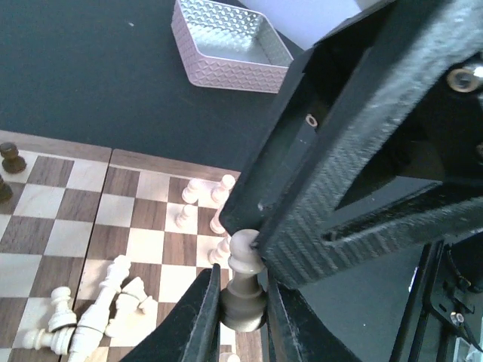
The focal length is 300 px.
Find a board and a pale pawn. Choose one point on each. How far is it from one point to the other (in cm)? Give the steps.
Board: pixel (87, 205), depth ≈ 25.3 cm
Pale pawn: pixel (64, 317), depth ≈ 19.0 cm
Gap in the image plane ≈ 7.0 cm
Depth gap = 25.3 - 19.0 = 6.3 cm
Total distance = sqrt(gap in the image plane^2 + depth gap^2) = sqrt(7.0^2 + 6.3^2) = 9.4 cm
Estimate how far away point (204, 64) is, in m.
0.411
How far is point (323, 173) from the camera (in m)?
0.069
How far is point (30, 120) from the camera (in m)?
0.307
